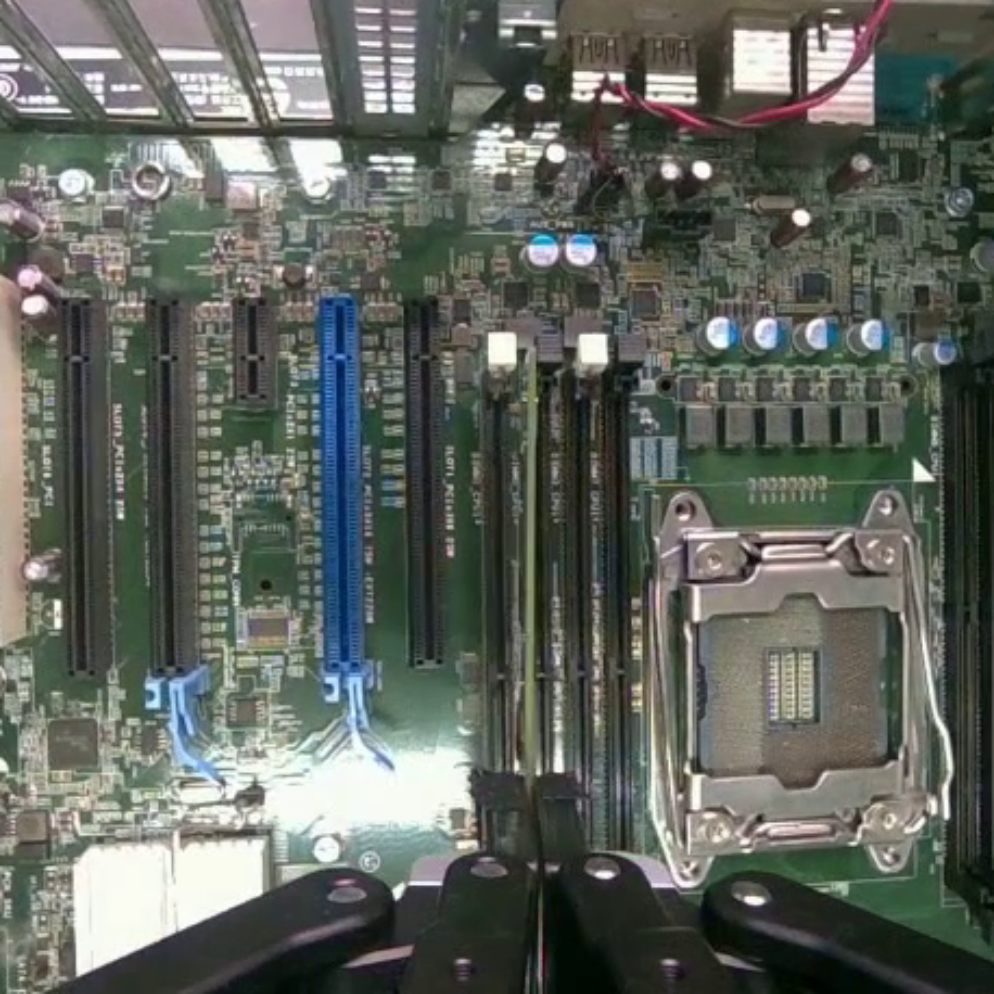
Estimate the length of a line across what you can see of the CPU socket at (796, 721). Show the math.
Physical size ≈ 8.3 cm
Edge pixels: (789, 528), (802, 844)
Size in the image = sqrt((802 - 789)^2 + (844 - 528)^2) = 316 px
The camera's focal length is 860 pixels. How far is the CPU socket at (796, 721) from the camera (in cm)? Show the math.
Distance = focal length * physical size / size in the image = 860 * 8.3 / 316 = 22.6 cm
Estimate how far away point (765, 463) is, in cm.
22.6
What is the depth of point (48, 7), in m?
0.157
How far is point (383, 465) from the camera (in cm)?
21.6
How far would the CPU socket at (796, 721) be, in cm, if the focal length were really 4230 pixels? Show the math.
Distance = focal length * physical size / size in the image = 4230 * 8.3 / 316 = 111.1 cm
